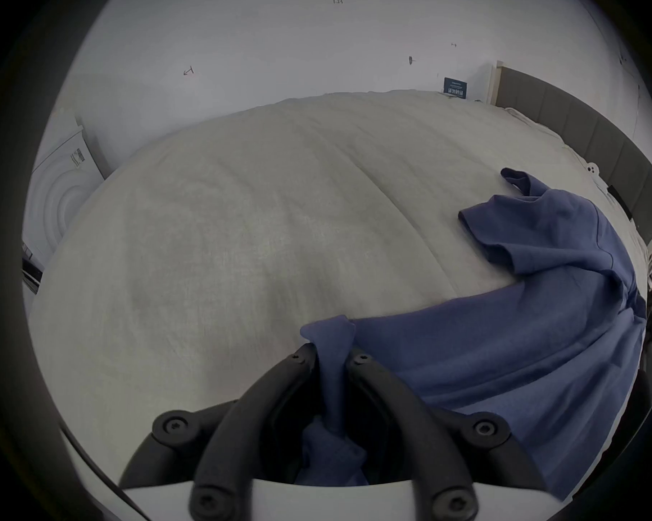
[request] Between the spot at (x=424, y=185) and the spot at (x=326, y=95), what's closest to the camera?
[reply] spot at (x=424, y=185)
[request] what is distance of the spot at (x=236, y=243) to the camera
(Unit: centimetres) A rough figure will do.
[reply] 15
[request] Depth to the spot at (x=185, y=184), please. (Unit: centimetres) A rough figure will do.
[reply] 22
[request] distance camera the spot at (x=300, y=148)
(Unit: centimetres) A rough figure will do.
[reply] 24
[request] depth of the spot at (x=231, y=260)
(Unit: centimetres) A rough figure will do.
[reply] 14
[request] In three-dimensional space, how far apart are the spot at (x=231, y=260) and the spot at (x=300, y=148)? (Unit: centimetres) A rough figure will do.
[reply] 18
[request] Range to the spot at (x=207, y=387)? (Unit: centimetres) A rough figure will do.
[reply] 9
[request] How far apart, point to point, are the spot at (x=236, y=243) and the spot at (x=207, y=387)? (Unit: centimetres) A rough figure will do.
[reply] 10
